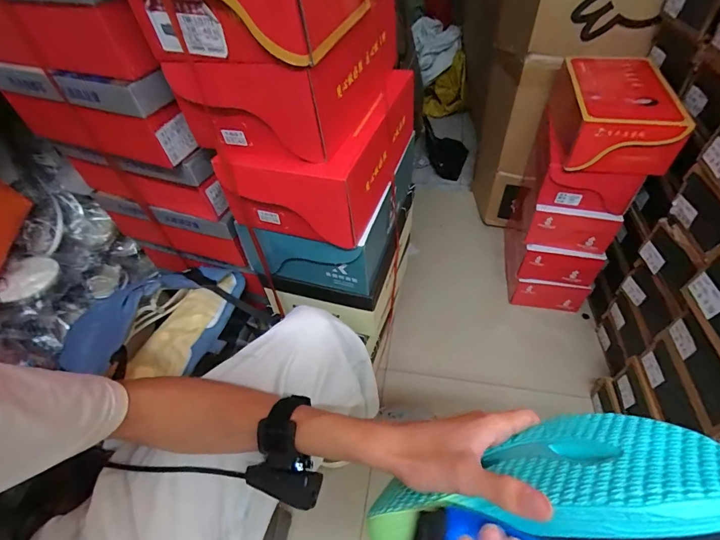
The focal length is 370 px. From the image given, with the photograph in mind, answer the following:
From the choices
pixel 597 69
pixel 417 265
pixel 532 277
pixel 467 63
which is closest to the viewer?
pixel 597 69

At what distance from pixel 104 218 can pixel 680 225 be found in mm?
1158

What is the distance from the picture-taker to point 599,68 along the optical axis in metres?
0.830

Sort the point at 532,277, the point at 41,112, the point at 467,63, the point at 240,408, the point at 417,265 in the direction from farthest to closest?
the point at 467,63
the point at 417,265
the point at 532,277
the point at 41,112
the point at 240,408

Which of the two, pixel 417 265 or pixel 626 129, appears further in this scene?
pixel 417 265

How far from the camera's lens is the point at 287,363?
1.399ft

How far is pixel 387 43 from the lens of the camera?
0.554m

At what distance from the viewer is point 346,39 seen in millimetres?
421

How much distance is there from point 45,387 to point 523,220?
3.948ft

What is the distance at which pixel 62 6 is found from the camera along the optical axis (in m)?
0.384

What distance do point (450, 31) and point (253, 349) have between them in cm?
165.3

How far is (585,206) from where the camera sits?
83.6 cm

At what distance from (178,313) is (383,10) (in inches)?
22.32

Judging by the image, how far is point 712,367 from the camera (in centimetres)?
56.9

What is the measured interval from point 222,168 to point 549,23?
86.3 cm

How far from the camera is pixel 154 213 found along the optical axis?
0.648m

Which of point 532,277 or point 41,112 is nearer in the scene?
point 41,112

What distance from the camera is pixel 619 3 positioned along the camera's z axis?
83.2 cm

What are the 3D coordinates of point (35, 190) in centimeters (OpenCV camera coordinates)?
(-65.4, -16.0, 74.3)

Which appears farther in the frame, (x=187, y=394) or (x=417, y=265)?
(x=417, y=265)

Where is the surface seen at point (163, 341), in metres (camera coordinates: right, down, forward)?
(-0.326, 0.120, 0.614)

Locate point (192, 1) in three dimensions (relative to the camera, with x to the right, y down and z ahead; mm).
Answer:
(-156, -249, 342)

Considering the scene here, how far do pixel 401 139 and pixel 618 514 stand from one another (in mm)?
538
